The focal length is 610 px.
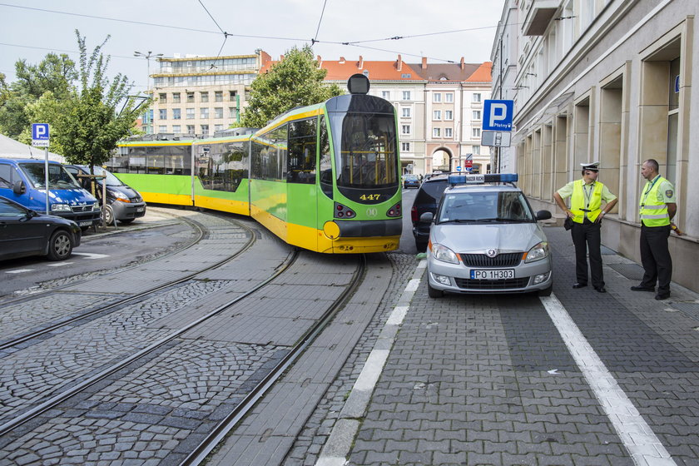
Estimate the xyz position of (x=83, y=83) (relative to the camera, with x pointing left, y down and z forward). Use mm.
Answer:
(8372, -4703, 19281)

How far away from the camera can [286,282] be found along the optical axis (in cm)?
993

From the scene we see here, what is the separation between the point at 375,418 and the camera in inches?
167

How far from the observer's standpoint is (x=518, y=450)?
3693 mm

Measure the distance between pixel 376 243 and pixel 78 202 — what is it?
363 inches

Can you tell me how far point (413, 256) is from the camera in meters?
13.0

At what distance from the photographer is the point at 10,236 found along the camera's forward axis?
11492 millimetres

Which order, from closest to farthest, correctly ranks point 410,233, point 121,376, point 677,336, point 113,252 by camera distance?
1. point 121,376
2. point 677,336
3. point 113,252
4. point 410,233

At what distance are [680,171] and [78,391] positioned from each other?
882cm

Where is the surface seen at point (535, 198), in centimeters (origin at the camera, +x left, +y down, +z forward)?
(-830, -154, 2733)

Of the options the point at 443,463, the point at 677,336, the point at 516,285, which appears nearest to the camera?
the point at 443,463

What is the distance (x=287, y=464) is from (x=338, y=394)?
1.19 m

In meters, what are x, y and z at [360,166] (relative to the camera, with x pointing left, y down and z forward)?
(-0.21, -1.24, 11.30)

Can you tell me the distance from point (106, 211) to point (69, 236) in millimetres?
7399

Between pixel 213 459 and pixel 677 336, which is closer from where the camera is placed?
pixel 213 459

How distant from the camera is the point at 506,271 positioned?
7.73 meters

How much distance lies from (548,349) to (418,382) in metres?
1.65

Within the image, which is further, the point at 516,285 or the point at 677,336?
the point at 516,285

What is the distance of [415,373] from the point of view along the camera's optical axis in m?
5.19

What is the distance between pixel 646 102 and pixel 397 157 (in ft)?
15.8

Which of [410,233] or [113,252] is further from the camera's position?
[410,233]

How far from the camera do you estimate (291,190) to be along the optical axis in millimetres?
12539

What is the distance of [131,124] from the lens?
66.9 ft
